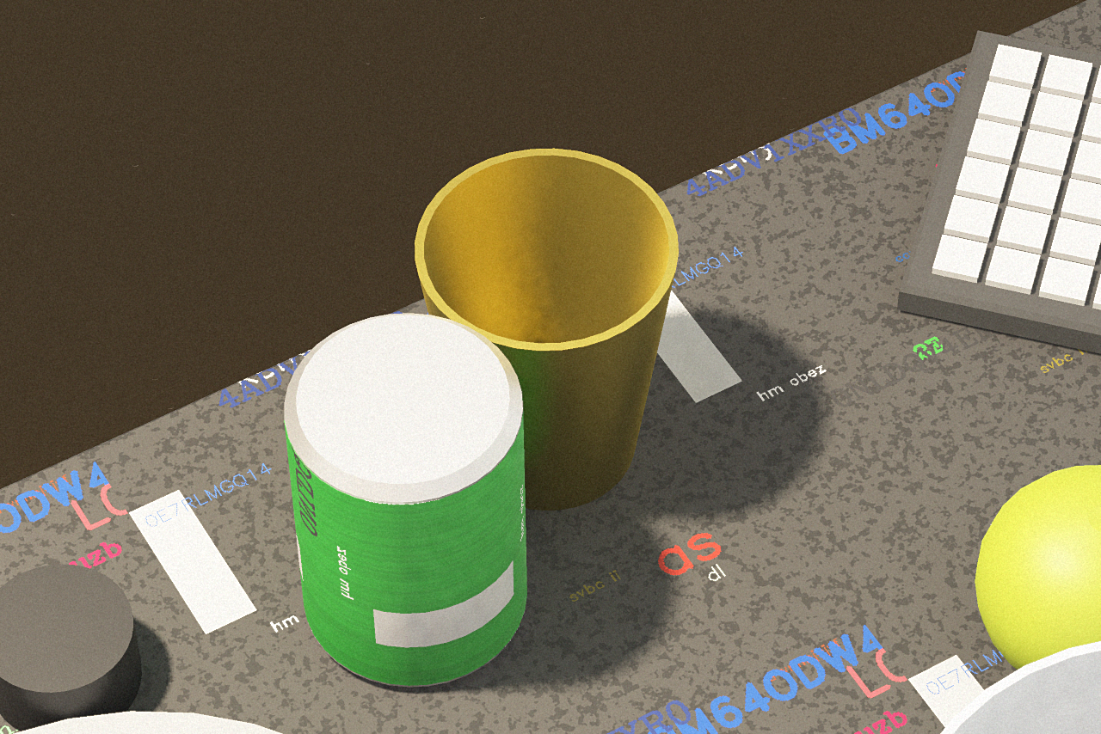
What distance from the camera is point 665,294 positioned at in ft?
3.880

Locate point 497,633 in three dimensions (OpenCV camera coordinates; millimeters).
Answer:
(-17, 87, 1205)

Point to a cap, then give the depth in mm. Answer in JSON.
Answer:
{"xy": [65, 646], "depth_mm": 1189}

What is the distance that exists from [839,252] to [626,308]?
0.112 metres

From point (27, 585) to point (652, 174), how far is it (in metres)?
0.501

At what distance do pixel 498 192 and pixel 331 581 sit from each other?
144mm

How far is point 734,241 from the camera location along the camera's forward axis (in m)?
1.329

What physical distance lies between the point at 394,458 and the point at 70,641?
0.442 ft

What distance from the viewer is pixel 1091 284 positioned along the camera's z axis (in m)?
1.297

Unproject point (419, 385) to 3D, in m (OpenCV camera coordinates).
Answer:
(-0.041, 0.006, 1.150)

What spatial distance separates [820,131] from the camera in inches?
53.59

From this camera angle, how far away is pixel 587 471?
48.76 inches

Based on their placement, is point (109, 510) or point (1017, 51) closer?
point (109, 510)

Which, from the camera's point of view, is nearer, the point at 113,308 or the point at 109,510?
the point at 109,510

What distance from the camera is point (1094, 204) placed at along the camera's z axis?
131.6 cm

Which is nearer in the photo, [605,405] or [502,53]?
[605,405]

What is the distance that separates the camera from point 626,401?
1.215 metres

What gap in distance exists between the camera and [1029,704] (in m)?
1.114
